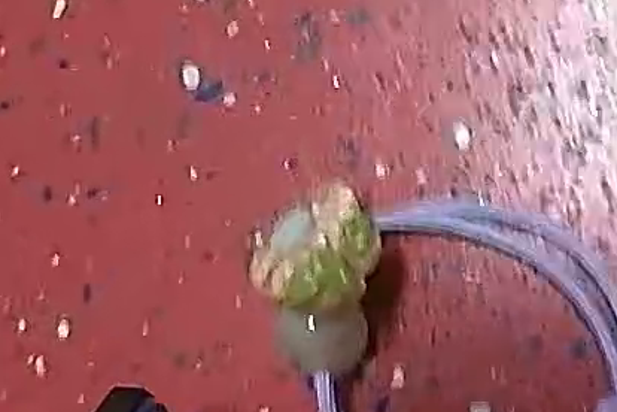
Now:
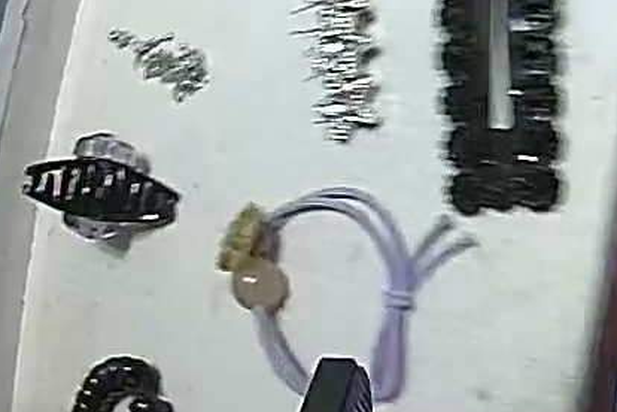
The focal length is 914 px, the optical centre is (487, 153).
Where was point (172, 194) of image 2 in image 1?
out of view
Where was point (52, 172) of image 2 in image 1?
out of view
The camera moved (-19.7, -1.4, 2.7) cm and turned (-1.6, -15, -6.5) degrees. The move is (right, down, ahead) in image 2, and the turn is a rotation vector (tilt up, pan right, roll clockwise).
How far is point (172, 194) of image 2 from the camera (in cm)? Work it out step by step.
Same point in image 1: out of view, so can't triangulate
Depth: about 24.3 cm
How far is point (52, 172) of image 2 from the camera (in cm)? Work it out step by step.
Same point in image 1: out of view, so can't triangulate
Depth: about 22.8 cm
